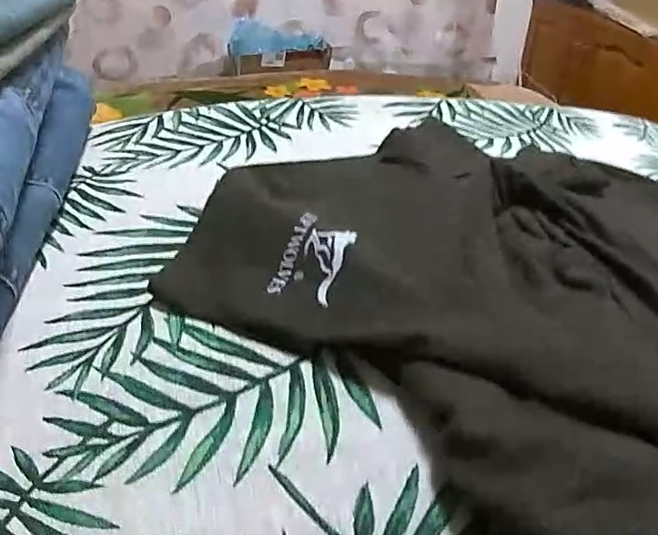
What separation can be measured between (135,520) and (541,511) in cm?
10.2

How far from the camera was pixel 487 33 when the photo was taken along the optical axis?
75.78 inches

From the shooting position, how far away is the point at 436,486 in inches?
5.38

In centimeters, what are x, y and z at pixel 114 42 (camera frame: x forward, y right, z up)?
(170.5, -73.1, 78.7)

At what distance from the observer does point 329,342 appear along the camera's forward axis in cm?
17.8

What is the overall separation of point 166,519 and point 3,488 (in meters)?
0.053

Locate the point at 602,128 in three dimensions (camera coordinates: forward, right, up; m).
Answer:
(0.399, 0.206, 0.119)

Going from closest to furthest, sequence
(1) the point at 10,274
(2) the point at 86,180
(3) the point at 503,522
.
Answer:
1. (3) the point at 503,522
2. (1) the point at 10,274
3. (2) the point at 86,180

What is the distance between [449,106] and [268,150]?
0.144m

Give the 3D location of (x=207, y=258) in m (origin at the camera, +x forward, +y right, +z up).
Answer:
(0.210, -0.046, 0.005)

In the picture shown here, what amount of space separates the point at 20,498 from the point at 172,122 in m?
0.260

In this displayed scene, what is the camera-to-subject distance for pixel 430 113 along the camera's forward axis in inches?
14.53

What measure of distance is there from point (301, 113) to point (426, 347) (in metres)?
0.228

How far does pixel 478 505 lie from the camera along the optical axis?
0.128m

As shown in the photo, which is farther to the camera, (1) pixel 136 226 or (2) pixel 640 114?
(2) pixel 640 114

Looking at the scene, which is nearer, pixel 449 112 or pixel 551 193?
pixel 551 193

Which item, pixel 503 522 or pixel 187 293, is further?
pixel 187 293

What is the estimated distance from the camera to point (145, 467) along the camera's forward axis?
0.457ft

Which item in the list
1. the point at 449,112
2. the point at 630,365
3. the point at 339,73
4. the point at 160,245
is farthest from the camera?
the point at 339,73

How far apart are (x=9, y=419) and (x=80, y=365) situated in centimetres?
3.0

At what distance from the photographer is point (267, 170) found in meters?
0.251

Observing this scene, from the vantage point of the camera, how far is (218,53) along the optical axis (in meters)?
1.824

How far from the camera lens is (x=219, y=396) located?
16.1 centimetres
